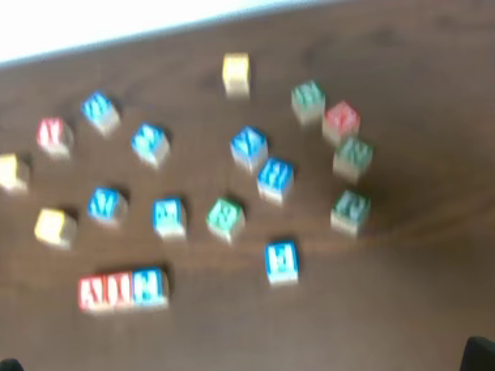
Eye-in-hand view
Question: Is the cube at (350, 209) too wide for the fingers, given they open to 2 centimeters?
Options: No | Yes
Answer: Yes

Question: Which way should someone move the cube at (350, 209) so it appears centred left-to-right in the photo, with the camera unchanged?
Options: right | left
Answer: left

